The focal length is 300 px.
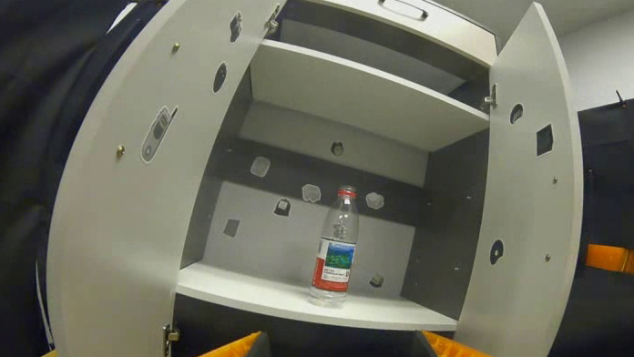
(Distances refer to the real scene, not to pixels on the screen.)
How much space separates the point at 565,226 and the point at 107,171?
1.495 feet

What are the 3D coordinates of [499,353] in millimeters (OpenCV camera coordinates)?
(249, 276, 274)

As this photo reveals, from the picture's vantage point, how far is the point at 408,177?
704 millimetres

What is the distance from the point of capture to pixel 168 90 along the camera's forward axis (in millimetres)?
209

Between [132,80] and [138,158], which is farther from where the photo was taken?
[138,158]

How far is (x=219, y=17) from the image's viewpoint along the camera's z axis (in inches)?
9.62

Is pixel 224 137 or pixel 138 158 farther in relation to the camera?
pixel 224 137

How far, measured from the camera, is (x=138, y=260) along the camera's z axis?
0.721 feet

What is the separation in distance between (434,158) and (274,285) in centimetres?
50.5

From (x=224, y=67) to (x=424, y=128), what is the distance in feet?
1.484

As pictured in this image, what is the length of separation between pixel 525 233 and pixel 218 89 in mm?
469

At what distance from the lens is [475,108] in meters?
0.545

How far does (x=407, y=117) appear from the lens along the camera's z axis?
0.580 meters

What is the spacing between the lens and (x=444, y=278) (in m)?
0.500

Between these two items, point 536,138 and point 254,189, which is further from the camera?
point 254,189

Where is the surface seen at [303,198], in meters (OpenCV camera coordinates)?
(-0.030, 0.050, 0.658)

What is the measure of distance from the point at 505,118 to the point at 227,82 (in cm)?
46.6

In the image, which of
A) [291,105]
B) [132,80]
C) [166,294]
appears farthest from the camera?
[291,105]

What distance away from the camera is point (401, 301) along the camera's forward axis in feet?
1.867

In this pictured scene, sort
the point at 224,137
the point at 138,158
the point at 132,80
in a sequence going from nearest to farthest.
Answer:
1. the point at 132,80
2. the point at 138,158
3. the point at 224,137

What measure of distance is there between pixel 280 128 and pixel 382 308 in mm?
492

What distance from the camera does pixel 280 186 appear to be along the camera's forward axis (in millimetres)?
654

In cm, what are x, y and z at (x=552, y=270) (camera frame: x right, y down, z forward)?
(28.8, 12.5, 25.5)
